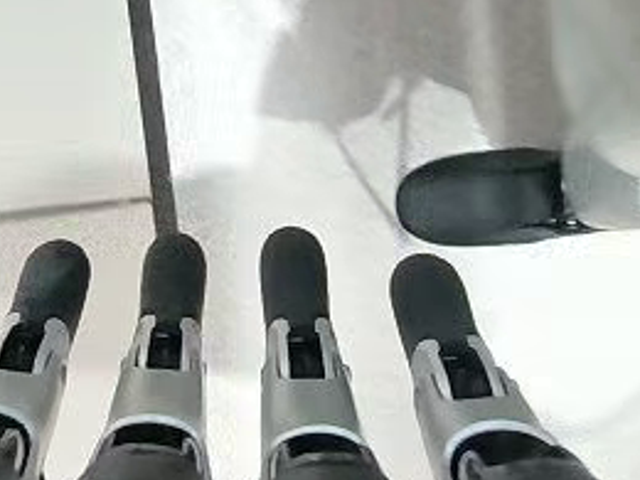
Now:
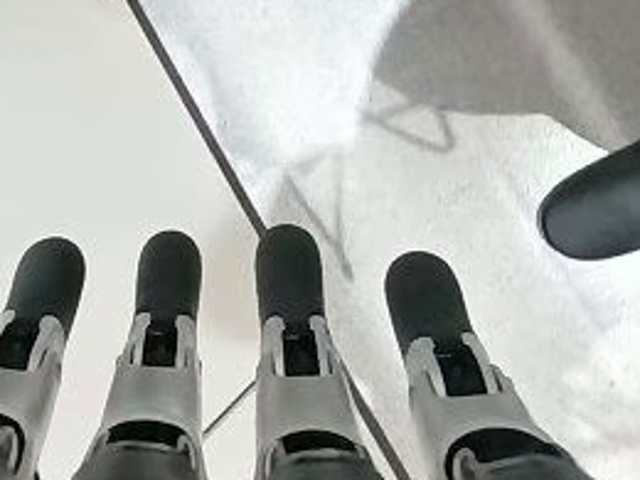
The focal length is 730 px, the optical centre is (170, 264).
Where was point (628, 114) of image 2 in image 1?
[516, 122]
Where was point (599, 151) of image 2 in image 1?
[477, 146]
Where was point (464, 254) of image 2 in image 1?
[324, 195]
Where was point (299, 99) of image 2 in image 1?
out of view
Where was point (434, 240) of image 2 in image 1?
[305, 172]
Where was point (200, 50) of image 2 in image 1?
out of view
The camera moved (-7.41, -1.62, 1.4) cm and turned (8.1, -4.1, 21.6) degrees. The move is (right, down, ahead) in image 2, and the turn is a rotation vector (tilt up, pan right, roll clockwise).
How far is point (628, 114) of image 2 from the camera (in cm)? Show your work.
Same point in image 1: (516, 122)
Lens distortion: small
Corrected for the turn = (516, 122) rotated by (-8.1, 4.1, -21.6) degrees = (511, 95)
Parallax in x = 511 - 628 = -117 px
Pixels from centre = 511 - 170 = 341 px
Depth = (focal length * move right - pixels from centre * move ahead) / parallax = (730 * (-7.41) - 341 * 1.4) / (-117) = (-5409.3 - 477.4) / (-117) = -5886.7 / (-117) = 50.3 cm
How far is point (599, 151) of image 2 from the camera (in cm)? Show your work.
Same point in image 1: (477, 146)
Lens distortion: small
Corrected for the turn = (477, 146) rotated by (-8.1, 4.1, -21.6) degrees = (484, 131)
Parallax in x = 484 - 599 = -115 px
Pixels from centre = 484 - 170 = 314 px
Depth = (focal length * move right - pixels from centre * move ahead) / parallax = (730 * (-7.41) - 314 * 1.4) / (-115) = (-5409.3 - 439.6) / (-115) = -5848.9 / (-115) = 50.9 cm
